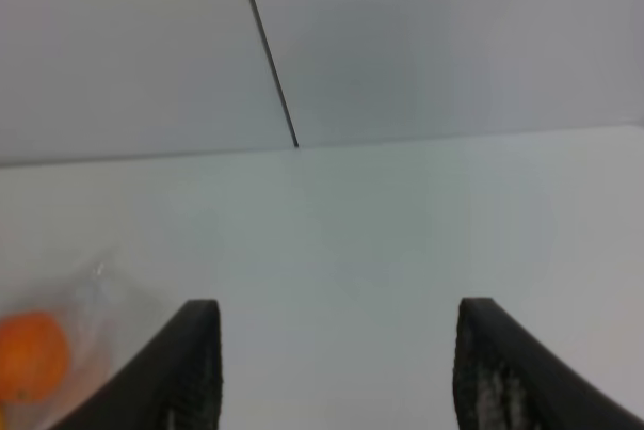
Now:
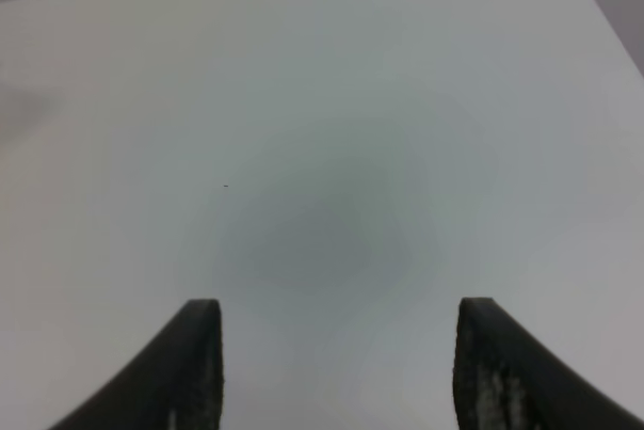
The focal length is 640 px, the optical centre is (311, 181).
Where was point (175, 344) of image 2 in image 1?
on the gripper
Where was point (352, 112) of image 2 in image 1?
[449, 402]
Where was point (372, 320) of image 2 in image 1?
out of view
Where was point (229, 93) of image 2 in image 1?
[332, 344]
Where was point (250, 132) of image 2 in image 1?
[349, 403]
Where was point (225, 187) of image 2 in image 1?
out of view
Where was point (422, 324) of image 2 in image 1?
out of view
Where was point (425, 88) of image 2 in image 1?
hidden
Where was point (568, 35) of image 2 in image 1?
out of view
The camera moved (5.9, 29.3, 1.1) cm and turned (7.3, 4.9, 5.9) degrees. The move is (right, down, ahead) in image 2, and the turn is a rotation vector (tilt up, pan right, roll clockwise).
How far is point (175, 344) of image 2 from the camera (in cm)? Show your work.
Match in image 1: it moves with the camera, so can't triangulate
Depth by eye ≈ 9.8 cm
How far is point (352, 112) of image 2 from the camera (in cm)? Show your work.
Match in image 1: (449, 402)
Lens distortion: small
Corrected for the turn = (449, 402) rotated by (-7.3, -4.9, -5.9) degrees = (425, 480)
Disparity in y = 480 - 112 = 368 px
Pixels from centre = 480 - 181 = 299 px
Depth = (focal length * move down - pixels from centre * move ahead) / disparity = (640 * 29.3 - 299 * 1.1) / 368 = (18752 - 328.9) / 368 = 18423.1 / 368 = 50.1 cm
